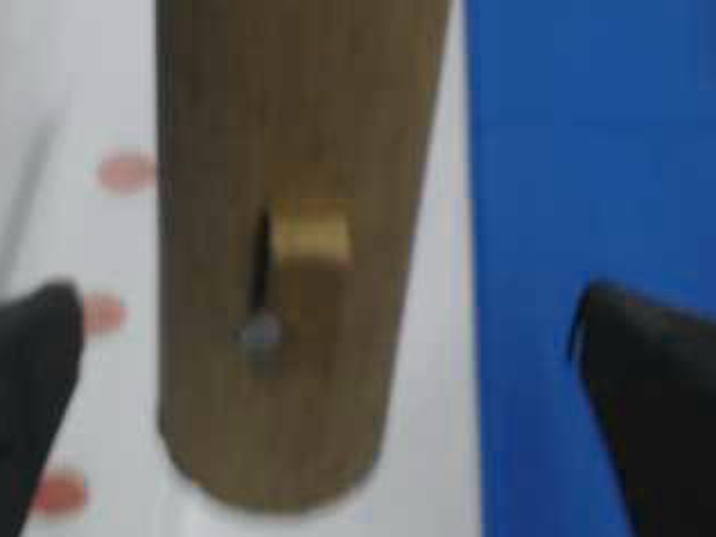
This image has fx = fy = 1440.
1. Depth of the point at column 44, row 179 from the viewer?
462 mm
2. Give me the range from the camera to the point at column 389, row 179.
211 mm
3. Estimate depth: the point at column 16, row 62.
536 mm
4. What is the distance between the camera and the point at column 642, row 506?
143 mm
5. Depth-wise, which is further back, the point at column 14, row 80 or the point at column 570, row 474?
the point at column 14, row 80
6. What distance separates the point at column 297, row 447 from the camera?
238 mm
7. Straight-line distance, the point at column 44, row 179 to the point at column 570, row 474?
191 mm
